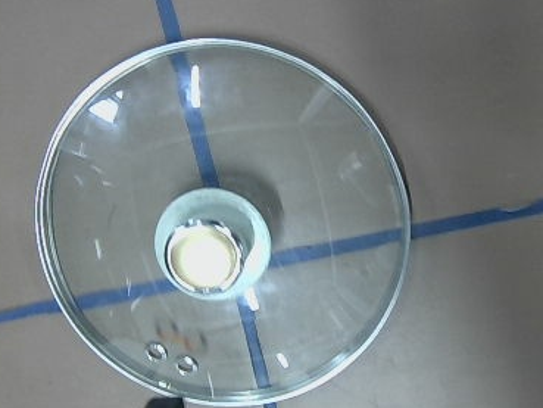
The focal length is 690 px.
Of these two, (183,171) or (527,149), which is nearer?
(527,149)

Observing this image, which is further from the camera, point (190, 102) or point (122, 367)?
point (122, 367)

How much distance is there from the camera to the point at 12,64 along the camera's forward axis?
0.442 meters

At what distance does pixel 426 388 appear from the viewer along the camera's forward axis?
1.475 feet

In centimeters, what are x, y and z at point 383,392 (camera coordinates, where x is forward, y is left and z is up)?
(45.4, -7.5, -12.7)

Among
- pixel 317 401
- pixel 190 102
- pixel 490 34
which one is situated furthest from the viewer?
pixel 317 401

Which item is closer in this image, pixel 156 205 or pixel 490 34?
pixel 490 34

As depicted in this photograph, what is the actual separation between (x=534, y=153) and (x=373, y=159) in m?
0.100

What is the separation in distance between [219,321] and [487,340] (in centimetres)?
17.8

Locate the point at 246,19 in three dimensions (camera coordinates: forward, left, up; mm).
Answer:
(419, 14, 109)

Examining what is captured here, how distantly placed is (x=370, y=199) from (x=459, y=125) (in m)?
0.071

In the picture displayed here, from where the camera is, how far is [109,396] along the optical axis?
47.9 centimetres

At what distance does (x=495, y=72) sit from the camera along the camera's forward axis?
406 mm

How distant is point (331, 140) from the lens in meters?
0.426

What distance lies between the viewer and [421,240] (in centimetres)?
43.1

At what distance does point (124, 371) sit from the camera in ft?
1.535

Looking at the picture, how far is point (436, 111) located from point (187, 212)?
16.0 centimetres

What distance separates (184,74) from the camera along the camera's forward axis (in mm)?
430

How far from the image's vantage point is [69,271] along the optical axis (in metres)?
0.463

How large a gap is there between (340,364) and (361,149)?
0.465 feet

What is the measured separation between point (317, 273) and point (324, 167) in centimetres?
6.9

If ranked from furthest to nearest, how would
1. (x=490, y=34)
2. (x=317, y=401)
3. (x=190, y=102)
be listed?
(x=317, y=401) → (x=190, y=102) → (x=490, y=34)

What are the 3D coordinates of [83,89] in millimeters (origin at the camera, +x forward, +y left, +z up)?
(440, 114, 70)
